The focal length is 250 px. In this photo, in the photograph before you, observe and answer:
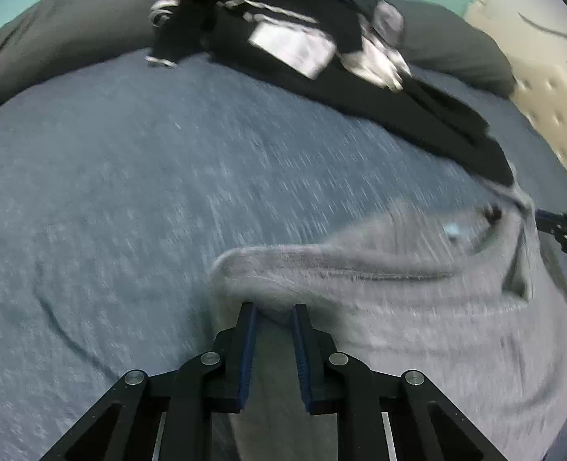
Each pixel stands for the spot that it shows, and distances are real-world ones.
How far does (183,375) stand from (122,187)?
172 mm

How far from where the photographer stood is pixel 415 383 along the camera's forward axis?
62 mm

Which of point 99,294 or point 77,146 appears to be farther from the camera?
point 77,146

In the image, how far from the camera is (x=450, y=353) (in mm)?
140

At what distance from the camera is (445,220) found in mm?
211

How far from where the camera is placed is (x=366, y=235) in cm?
16.4

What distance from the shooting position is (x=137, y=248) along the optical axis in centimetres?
15.3

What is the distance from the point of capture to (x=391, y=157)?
25.7 cm

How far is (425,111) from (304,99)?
0.649 ft

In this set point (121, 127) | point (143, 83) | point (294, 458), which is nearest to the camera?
point (294, 458)

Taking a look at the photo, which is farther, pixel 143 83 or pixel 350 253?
pixel 143 83

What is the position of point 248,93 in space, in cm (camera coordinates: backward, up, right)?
(-27.7, 16.9, -4.1)

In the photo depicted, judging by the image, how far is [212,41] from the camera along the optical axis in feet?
0.965

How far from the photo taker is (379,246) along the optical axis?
0.162 metres

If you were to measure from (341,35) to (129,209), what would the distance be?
1.133 feet

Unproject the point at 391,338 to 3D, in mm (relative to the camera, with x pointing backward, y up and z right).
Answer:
(-138, -66, 69)

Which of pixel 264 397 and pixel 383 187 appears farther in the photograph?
pixel 383 187

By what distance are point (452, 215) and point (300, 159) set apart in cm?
16.8

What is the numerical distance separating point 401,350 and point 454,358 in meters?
0.056

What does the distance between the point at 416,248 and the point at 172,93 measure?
0.313m

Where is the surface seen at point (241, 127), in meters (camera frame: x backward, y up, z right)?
(-0.235, 0.103, -0.041)

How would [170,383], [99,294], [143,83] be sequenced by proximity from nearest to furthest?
[170,383] → [99,294] → [143,83]

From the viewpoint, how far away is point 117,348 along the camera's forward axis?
0.115 m
